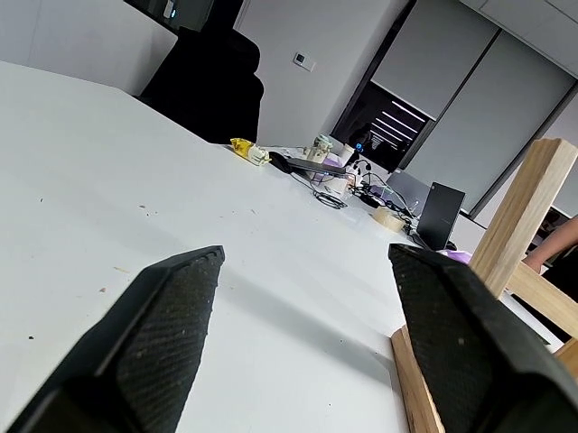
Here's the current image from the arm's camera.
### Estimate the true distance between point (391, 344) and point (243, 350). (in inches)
That's roughly 7.2in.

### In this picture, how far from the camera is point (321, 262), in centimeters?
About 39.2cm from the camera.

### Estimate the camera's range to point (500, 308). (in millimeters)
I'd say 58mm.

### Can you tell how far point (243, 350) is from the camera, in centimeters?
19.1cm from the camera.

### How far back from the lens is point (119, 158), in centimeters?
34.3cm from the camera.

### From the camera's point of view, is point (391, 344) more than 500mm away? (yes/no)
No

